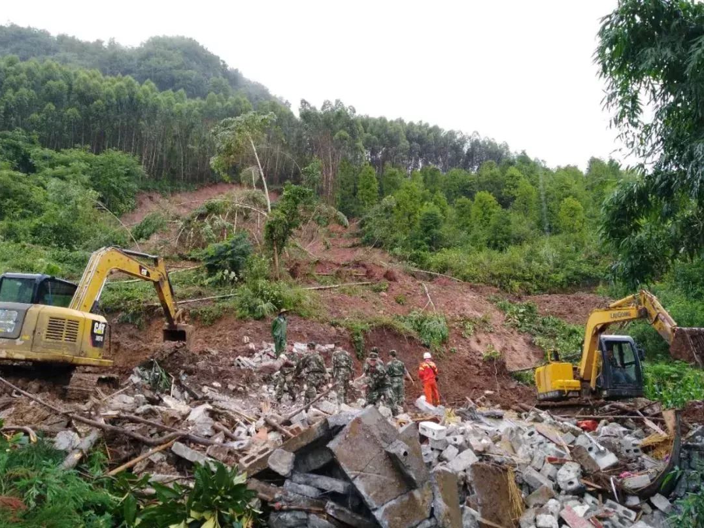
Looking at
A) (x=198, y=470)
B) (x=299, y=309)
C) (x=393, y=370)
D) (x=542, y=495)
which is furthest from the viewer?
(x=299, y=309)

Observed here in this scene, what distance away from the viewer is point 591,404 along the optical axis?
11026 millimetres

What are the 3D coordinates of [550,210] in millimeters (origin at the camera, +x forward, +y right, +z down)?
(37913, 12811, -3491)

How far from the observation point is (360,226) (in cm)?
3431

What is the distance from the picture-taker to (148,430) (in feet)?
21.4

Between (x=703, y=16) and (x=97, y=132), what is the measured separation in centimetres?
4348

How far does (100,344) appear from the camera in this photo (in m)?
8.70

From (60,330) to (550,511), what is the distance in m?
6.51

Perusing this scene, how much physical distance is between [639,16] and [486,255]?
70.7 feet

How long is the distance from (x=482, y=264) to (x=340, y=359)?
16.5m

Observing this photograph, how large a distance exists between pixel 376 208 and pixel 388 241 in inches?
101

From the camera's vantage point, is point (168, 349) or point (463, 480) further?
point (168, 349)

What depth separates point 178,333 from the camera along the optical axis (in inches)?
472

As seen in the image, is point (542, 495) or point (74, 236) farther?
point (74, 236)

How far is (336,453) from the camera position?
5316 mm

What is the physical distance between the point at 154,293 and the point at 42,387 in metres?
9.58

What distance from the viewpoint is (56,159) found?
35.0 meters

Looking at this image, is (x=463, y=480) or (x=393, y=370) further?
(x=393, y=370)

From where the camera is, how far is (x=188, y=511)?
190 inches

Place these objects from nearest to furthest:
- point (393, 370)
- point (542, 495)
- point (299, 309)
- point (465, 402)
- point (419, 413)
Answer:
point (542, 495) → point (419, 413) → point (393, 370) → point (465, 402) → point (299, 309)

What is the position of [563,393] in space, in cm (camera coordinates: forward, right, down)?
(1130, 407, 249)

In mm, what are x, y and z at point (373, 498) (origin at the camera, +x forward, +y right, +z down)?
(5239, 193, 2094)

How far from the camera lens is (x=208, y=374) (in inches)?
460
